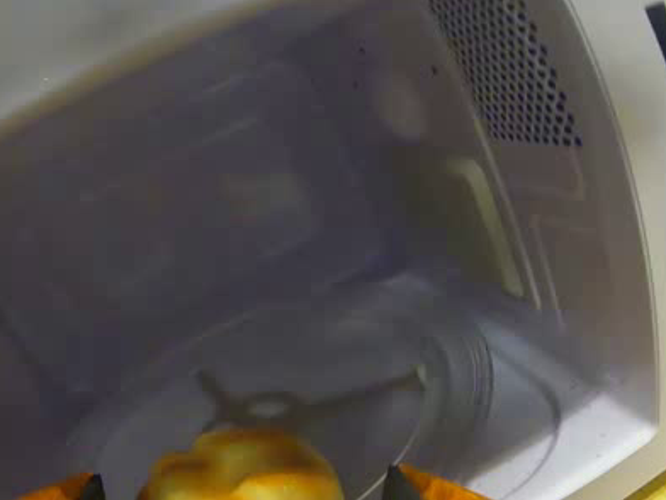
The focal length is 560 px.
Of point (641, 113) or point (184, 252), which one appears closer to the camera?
point (641, 113)

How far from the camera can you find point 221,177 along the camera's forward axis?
0.351 metres

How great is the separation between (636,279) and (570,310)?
0.156 ft

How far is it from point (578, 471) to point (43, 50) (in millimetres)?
200

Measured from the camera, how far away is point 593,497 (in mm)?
159

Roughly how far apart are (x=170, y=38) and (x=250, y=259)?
28.2cm

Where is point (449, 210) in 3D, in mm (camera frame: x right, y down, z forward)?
(55, -21, 257)

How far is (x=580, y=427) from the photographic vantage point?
0.179 m

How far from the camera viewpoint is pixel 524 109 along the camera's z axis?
15.9 centimetres

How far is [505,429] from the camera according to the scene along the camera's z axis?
19.3 cm

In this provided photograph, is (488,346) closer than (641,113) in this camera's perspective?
No

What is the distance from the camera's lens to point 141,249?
350 mm

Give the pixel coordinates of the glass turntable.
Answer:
[451, 395]

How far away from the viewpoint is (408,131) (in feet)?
0.836

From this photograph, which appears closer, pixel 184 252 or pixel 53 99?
pixel 53 99

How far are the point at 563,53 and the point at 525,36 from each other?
0.046ft

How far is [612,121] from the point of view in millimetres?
125

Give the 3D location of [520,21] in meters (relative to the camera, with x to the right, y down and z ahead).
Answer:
(0.053, -0.070, 0.133)
